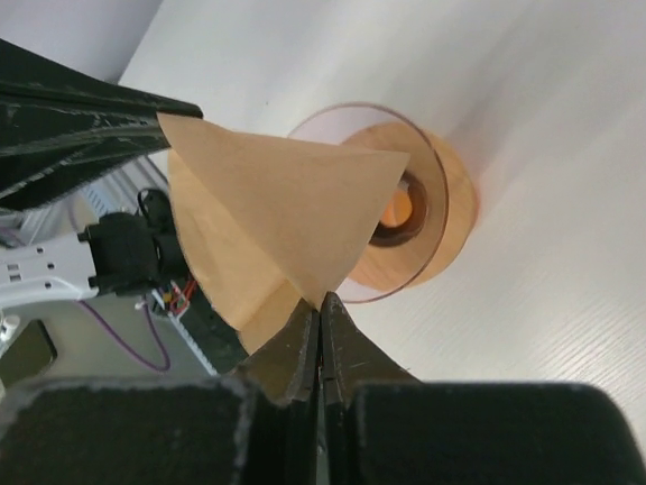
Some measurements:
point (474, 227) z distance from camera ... 42.9 cm
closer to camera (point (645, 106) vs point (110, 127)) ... point (110, 127)
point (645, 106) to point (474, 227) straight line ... 16.9 cm
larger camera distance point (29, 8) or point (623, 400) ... point (29, 8)
